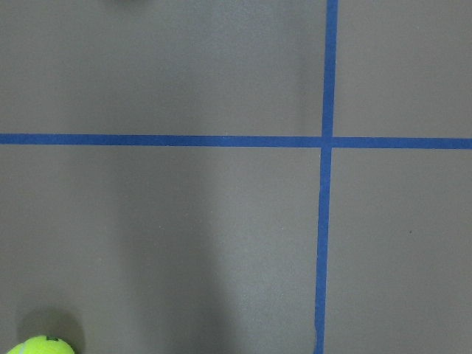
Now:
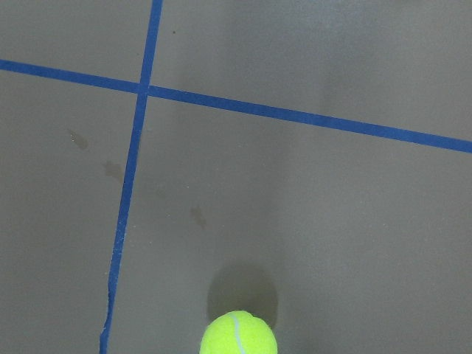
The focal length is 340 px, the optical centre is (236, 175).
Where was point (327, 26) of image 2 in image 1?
[66, 48]
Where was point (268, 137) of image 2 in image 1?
[35, 163]
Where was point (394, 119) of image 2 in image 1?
[149, 127]
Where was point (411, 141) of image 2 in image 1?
[169, 145]
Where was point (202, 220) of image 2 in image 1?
out of view
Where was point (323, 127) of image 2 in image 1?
[85, 145]
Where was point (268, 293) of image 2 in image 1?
[71, 313]
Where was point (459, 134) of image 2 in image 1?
[210, 131]
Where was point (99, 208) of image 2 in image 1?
out of view
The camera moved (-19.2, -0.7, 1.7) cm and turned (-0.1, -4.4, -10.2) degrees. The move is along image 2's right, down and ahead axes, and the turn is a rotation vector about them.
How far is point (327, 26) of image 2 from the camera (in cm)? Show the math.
In image 1: (66, 48)
Lens distortion: small
Corrected for the turn = (66, 48) rotated by (0.1, 4.4, 10.2) degrees = (121, 26)
Disparity in x = 121 − 327 = -206 px
Pixels from centre = 121 − 236 = -115 px
Depth = (focal length × move right − pixels from centre × move ahead) ÷ disparity = (340 × (-19.2) − (-115) × 1.7) ÷ (-206) = (-6528 − (-195.5)) ÷ (-206) = -6332.5 ÷ (-206) = 30.7 cm
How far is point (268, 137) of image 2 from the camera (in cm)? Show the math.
In image 1: (35, 163)
Lens distortion: small
Corrected for the turn = (35, 163) rotated by (0.1, 4.4, 10.2) degrees = (74, 131)
Disparity in x = 74 − 268 = -194 px
Pixels from centre = 74 − 236 = -162 px
Depth = (focal length × move right − pixels from centre × move ahead) ÷ disparity = (340 × (-19.2) − (-162) × 1.7) ÷ (-194) = (-6528 − (-275.4)) ÷ (-194) = -6252.6 ÷ (-194) = 32.2 cm
